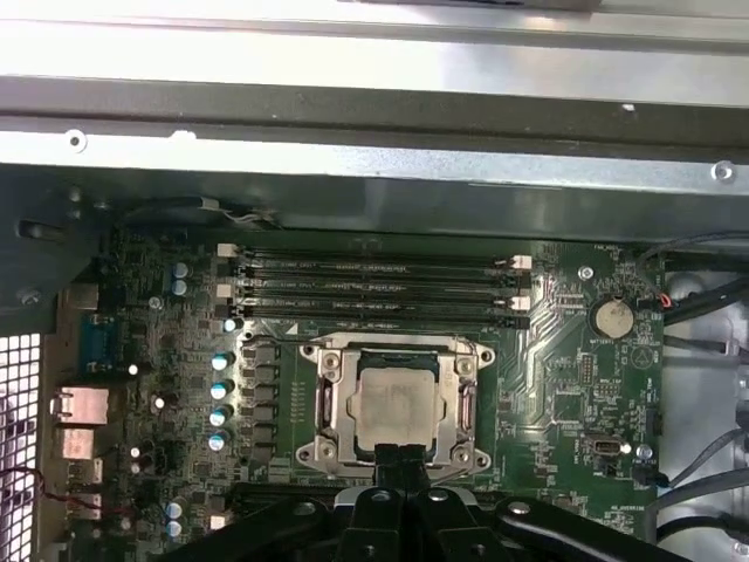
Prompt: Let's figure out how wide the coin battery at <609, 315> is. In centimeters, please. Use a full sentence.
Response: From the image, the width of the coin battery at <609, 315> is estimated at 2.2 centimeters.

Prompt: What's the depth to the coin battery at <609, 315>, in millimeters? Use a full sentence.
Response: In this image, the depth of the coin battery at <609, 315> is roughly 241 millimeters.

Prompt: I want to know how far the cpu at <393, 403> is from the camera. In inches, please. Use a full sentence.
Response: The estimated depth of the cpu at <393, 403> from the camera is 9.3 inches.

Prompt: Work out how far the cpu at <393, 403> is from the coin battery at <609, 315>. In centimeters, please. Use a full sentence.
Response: In the real scene, the cpu at <393, 403> and the coin battery at <609, 315> are separated by 12.1 centimeters, point to point.

